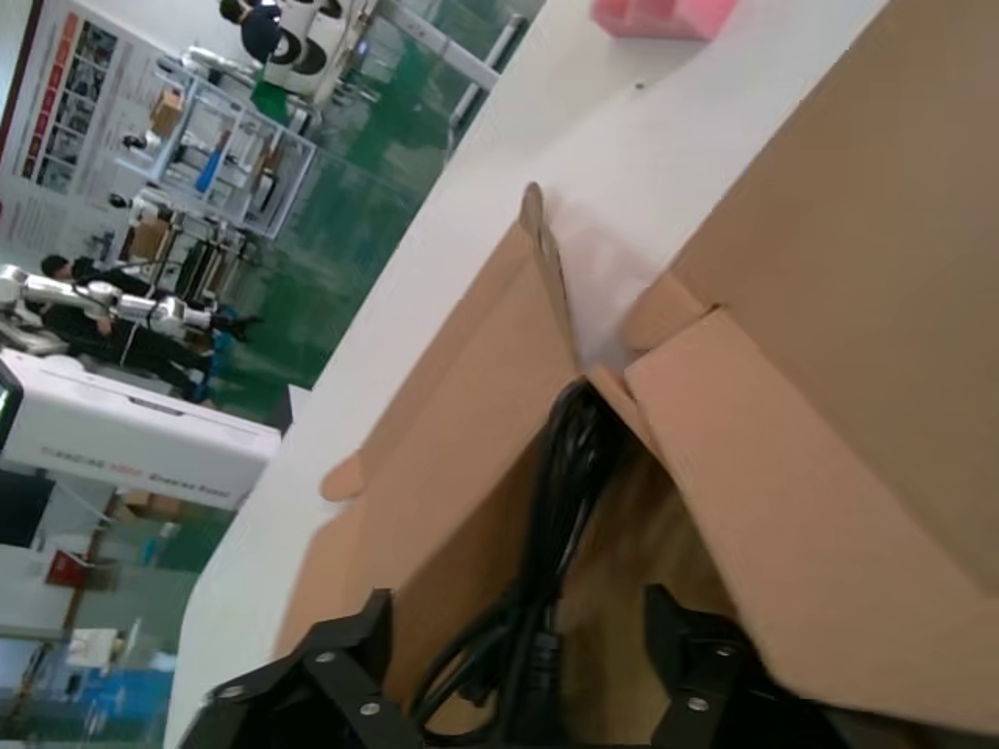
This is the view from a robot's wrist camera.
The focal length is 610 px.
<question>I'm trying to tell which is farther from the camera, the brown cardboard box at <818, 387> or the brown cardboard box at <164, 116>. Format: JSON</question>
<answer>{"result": "brown cardboard box at <164, 116>"}</answer>
